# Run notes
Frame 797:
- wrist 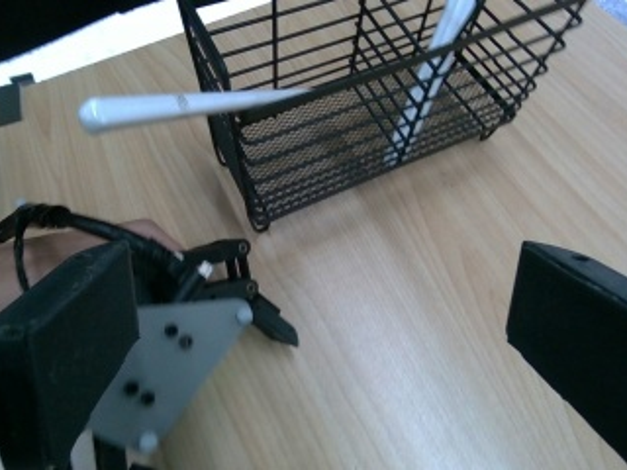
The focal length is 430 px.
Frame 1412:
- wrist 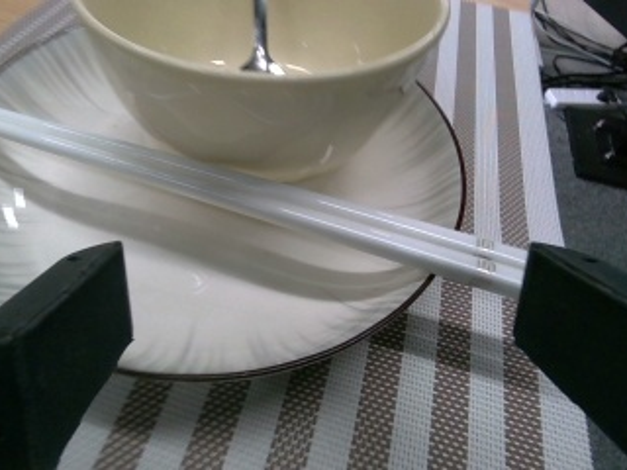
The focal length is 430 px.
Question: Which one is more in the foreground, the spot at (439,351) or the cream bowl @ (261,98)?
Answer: The cream bowl @ (261,98)

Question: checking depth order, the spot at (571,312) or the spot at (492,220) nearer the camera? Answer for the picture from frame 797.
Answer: The spot at (571,312)

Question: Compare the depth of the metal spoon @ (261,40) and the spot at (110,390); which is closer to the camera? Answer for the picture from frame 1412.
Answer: The spot at (110,390)

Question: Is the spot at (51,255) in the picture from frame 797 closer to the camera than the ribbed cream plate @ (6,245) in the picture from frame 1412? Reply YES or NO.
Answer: NO

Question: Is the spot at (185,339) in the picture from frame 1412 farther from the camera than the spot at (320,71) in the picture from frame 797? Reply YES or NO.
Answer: NO

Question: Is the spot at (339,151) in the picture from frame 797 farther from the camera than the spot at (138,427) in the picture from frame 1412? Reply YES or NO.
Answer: YES

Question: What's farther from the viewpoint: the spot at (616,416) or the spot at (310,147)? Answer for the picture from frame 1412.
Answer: The spot at (310,147)

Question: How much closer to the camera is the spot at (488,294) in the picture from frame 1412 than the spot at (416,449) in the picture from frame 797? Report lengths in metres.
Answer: 0.073m

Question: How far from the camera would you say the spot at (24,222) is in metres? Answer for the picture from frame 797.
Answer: 0.167m

